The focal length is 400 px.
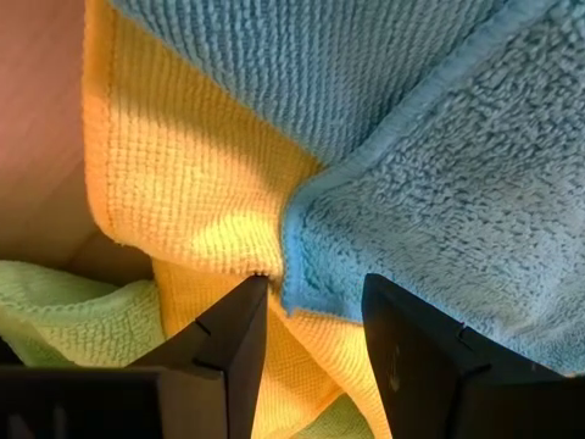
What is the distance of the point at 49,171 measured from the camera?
102 millimetres

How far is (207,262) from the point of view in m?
0.112

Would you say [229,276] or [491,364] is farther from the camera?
[229,276]

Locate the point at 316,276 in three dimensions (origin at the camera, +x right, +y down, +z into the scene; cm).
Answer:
(0.8, 1.8, 12.7)

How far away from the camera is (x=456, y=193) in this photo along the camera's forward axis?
0.376 feet

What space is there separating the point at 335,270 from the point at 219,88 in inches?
2.66

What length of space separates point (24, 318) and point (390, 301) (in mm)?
103

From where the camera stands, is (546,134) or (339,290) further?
(339,290)

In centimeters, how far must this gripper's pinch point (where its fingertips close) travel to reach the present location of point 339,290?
2.5

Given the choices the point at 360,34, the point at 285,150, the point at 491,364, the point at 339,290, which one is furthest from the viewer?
the point at 339,290

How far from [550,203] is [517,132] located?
0.109ft

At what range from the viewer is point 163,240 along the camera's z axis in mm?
106

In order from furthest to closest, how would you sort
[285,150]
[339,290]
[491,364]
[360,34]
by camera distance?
[339,290]
[285,150]
[360,34]
[491,364]

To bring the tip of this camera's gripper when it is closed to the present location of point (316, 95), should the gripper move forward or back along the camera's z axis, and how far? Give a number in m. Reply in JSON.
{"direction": "back", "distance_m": 0.019}

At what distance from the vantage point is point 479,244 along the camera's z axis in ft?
0.424

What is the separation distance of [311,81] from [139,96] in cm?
3.9

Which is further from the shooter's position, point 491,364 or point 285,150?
point 285,150

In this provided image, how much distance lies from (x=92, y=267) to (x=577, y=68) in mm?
150

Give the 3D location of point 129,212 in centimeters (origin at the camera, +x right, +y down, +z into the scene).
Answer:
(-4.2, -0.2, 10.0)

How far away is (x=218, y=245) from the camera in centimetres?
11.1

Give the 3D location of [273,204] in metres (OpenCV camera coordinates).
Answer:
(-0.006, -0.004, 0.115)

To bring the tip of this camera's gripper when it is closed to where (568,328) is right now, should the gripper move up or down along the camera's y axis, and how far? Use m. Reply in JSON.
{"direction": "down", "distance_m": 0.030}

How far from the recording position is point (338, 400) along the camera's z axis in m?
0.166

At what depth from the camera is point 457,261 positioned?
0.445 feet

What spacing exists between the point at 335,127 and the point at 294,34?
25 mm

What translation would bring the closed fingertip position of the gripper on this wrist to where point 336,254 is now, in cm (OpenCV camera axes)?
(0.7, -0.9, 1.7)

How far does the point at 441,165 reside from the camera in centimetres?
10.6
